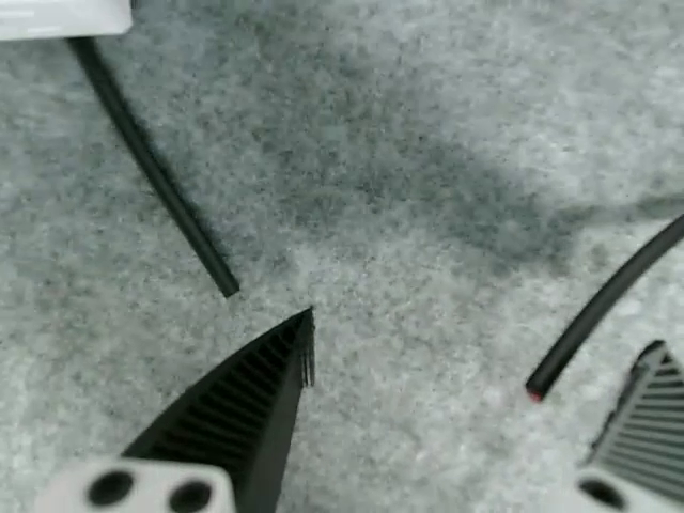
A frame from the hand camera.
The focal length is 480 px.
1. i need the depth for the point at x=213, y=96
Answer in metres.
0.125 metres or so.
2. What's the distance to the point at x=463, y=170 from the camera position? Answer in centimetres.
Around 12.5 centimetres.
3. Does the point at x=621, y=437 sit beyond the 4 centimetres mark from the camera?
Yes.
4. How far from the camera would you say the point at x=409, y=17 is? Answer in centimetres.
It's 11.8 centimetres away.
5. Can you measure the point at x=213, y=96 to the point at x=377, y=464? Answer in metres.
They're about 0.115 metres apart.
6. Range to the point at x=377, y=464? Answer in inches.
It's roughly 5.7 inches from the lens.
